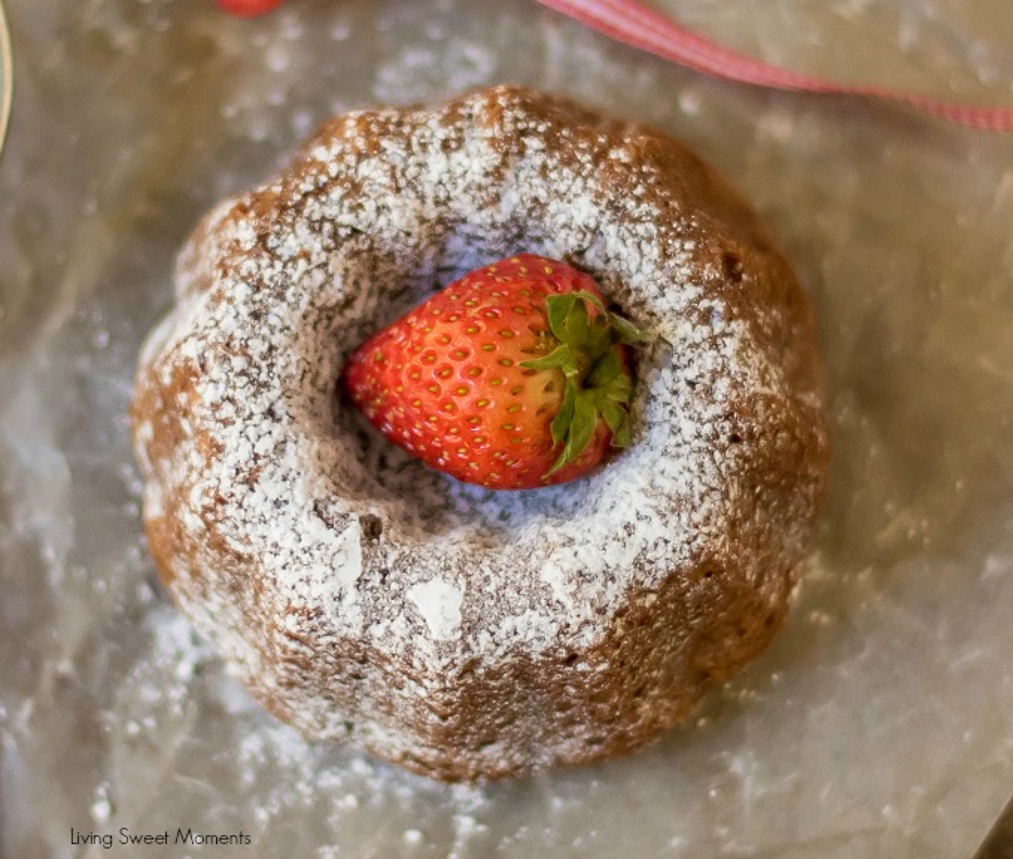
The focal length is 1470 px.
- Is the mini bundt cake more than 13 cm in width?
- no
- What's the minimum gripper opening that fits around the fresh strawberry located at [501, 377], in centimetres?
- around 3.2 cm
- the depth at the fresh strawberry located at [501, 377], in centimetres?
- around 20.4 cm
